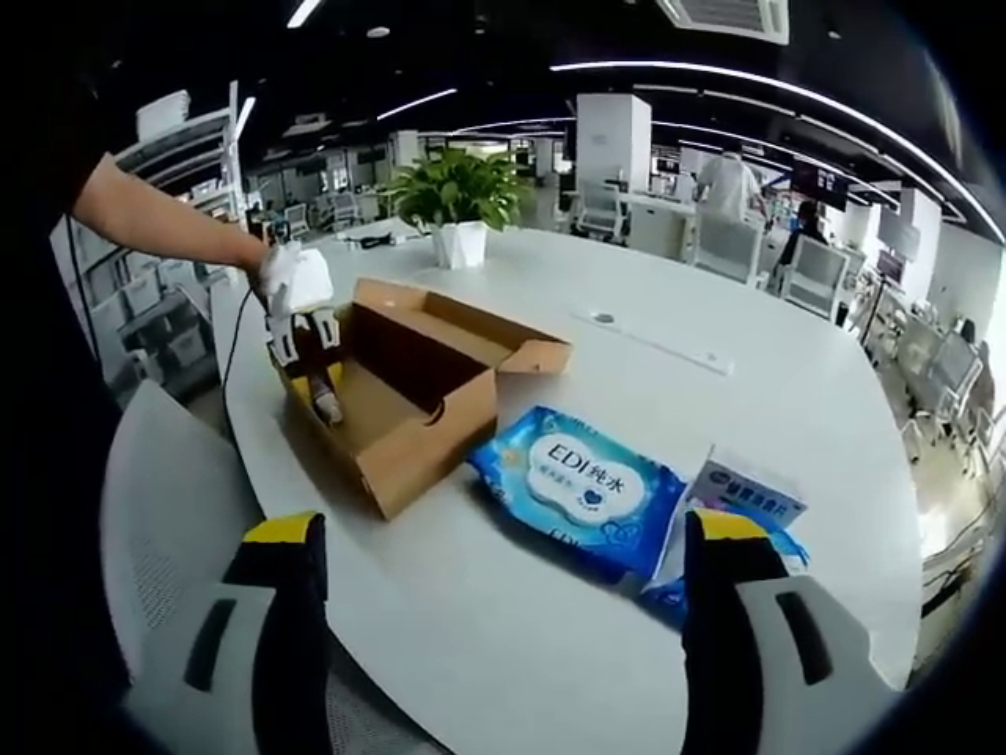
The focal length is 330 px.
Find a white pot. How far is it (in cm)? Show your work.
Position in the image: (459, 243)
Endpoints: (433, 248), (485, 243)
Span in pixels = √((485 - 433)² + (248 - 243)²) = 52 px
Actual span ≈ 13.8 cm
Depth = focal length × actual span / span in pixels = 330 × 13.8 / 52 = 87.6 cm
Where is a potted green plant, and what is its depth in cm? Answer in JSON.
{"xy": [459, 192], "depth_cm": 71.1}
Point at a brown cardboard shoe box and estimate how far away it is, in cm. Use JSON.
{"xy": [425, 354], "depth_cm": 38.0}
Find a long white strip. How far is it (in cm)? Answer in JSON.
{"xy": [445, 93], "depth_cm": 411.7}
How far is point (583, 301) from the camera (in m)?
0.660
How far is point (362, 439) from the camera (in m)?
0.357
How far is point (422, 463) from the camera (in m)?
0.277
